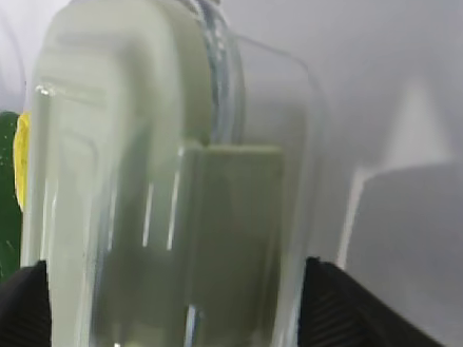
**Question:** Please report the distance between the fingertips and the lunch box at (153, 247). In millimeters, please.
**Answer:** 18

